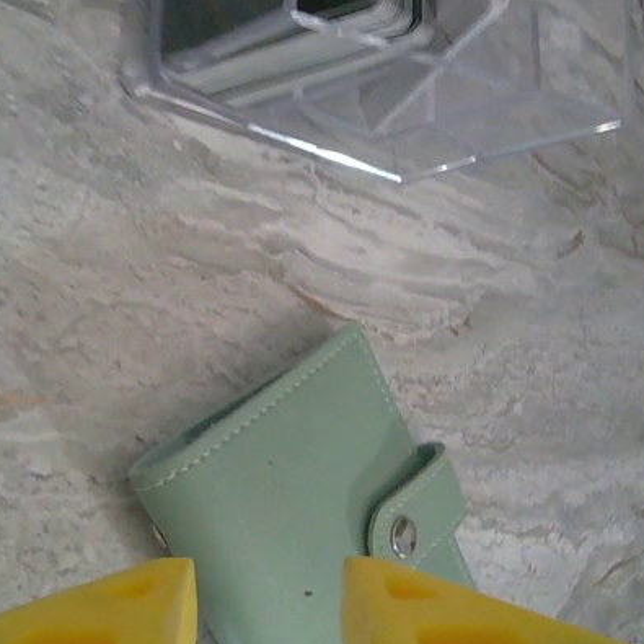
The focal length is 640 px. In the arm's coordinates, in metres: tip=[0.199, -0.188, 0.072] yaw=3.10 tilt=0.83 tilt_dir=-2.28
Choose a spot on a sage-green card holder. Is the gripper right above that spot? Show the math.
Sage-green card holder: at (292, 498)
Where the gripper would land: (114, 547)
Error right in the image ≈ 0.036 m
Error up in the image ≈ 0.010 m
Image right, in the arm's axes = (cos(yaw), sin(yaw)) = (cos(3.10), sin(3.10)) = (-0.999, 0.042)
Image up, in the arm's axes = (-sin(yaw), cos(yaw)) = (-0.042, -0.999)
Move = error right × image right + error up × image up = 0.036 × (-0.999, 0.042) + 0.010 × (-0.042, -0.999) = (-0.036, -0.008) m
New position = tip + move = (0.199, -0.188) + (-0.036, -0.008) = (0.163, -0.196) m
Distance to move = √((-0.036)² + (-0.008)²) = 0.037 m
Lined up (within 0.02 m)? 0.037 ≥ 0.02, so no
